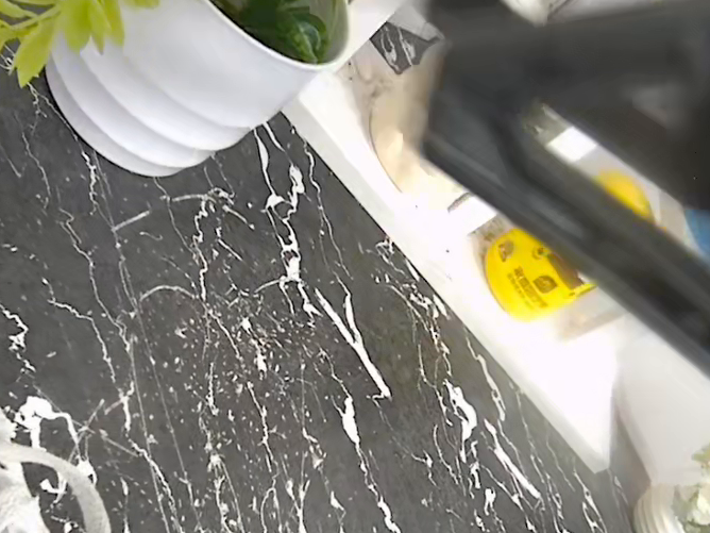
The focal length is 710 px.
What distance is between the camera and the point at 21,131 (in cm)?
35.2

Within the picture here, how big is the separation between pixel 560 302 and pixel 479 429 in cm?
12.5

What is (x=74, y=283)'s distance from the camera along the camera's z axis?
332 millimetres

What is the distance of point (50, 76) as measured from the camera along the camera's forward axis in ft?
1.22

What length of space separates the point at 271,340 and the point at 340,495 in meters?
0.09

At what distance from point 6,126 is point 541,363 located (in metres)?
0.44

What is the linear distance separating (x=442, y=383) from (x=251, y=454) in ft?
0.64

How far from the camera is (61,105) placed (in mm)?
372

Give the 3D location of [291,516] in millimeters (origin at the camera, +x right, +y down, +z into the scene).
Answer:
(-34, 124, 357)

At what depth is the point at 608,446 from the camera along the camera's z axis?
639 mm

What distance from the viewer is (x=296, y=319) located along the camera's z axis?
43.1 centimetres

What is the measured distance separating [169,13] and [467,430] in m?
0.33

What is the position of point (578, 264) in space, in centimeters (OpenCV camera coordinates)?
(3.9, 0.1, 12.8)

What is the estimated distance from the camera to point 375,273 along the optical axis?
1.693 feet

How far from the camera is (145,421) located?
1.060 ft

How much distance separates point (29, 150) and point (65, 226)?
3.8 centimetres

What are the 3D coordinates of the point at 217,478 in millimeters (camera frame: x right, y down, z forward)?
(-68, 98, 336)

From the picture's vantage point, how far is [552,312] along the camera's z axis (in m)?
0.59
